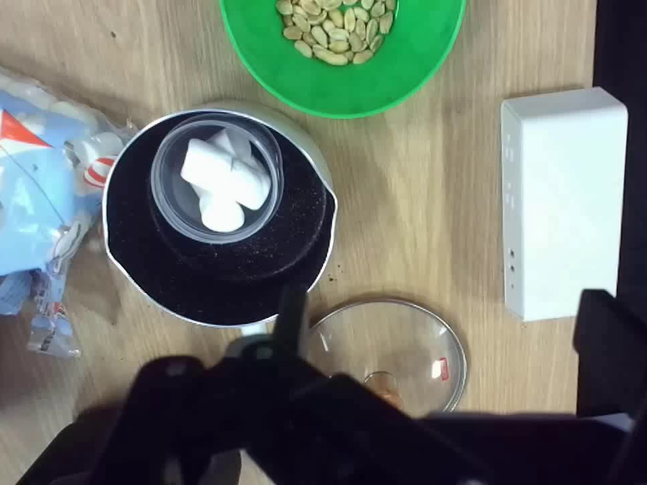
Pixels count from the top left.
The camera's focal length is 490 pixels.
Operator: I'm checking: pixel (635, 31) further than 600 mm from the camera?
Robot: yes
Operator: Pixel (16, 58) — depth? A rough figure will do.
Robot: 403 mm
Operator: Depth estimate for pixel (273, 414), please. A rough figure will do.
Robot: 106 mm
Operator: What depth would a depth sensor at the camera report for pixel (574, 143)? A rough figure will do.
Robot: 360 mm
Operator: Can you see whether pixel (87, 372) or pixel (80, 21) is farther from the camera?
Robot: pixel (87, 372)
